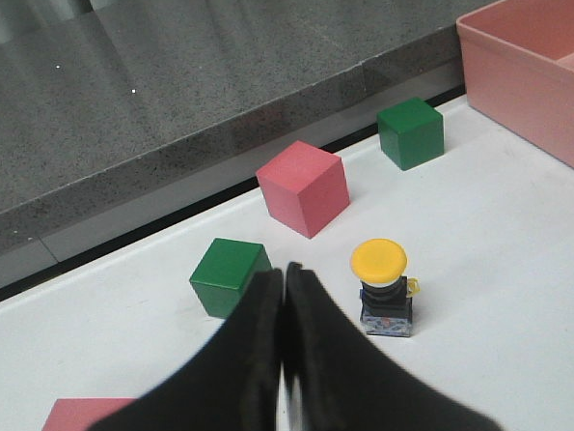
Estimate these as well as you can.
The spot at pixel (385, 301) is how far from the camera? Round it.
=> About 35 cm from the camera.
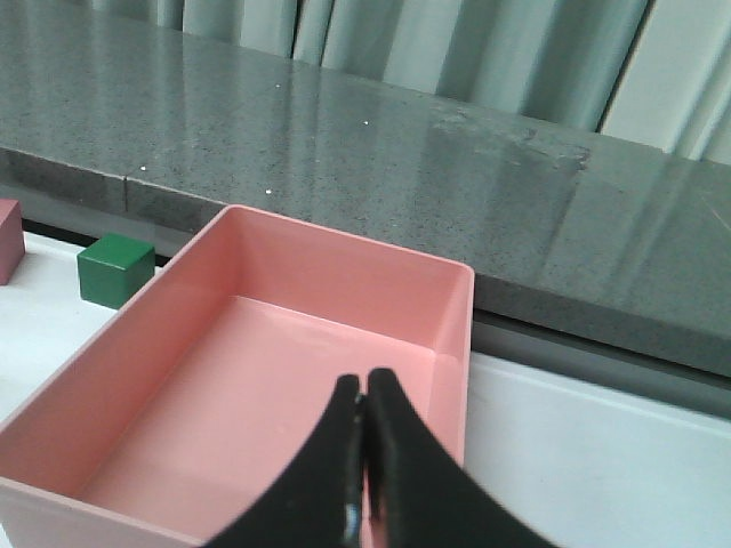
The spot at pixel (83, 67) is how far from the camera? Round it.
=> About 81 cm from the camera.
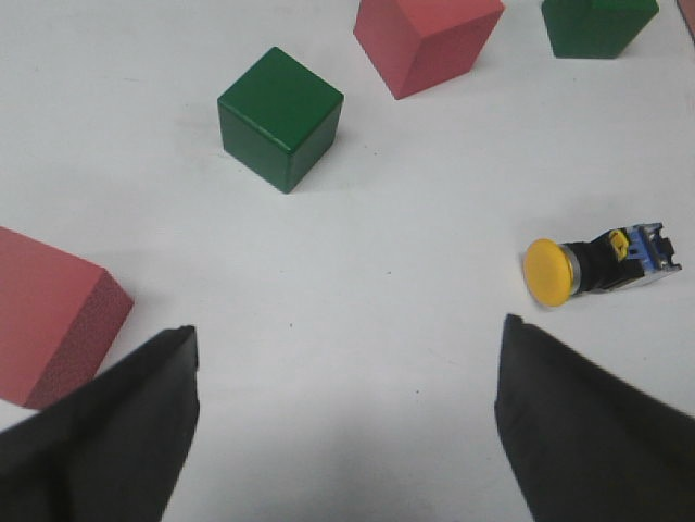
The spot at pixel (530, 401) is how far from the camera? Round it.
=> About 10 cm from the camera.
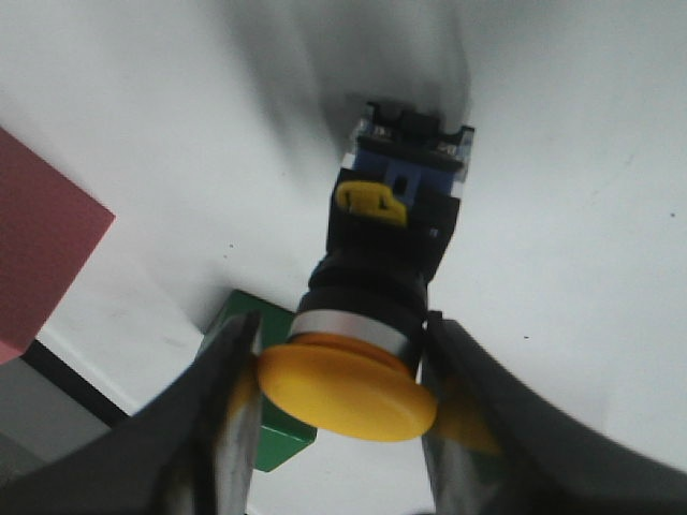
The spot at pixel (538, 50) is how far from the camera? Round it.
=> About 13 cm from the camera.
